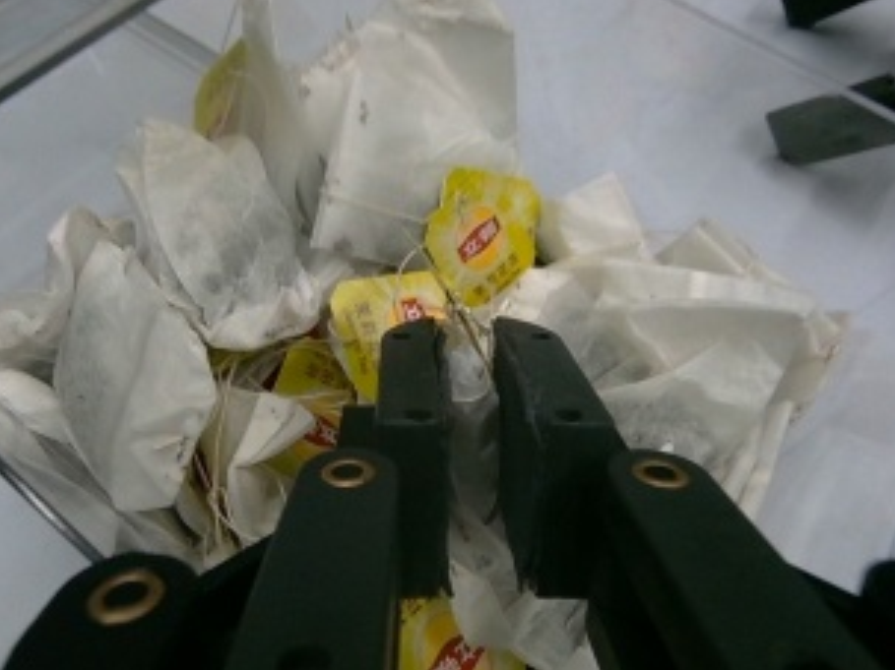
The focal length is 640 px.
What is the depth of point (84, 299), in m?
0.138
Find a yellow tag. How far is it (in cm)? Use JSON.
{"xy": [482, 222], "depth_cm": 16.0}
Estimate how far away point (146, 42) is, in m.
0.260
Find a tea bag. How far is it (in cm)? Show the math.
Pixel: (134, 382)
Opposite edges: (105, 488), (161, 293)
Apparent size = sqrt((161 - 105)**2 + (488 - 293)**2) = 203 px
Actual size ~ 4.1 cm
Distance from the camera = focal length * actual size / apparent size = 640 * 4.1 / 203 = 12.9 cm
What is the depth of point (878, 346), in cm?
21.2
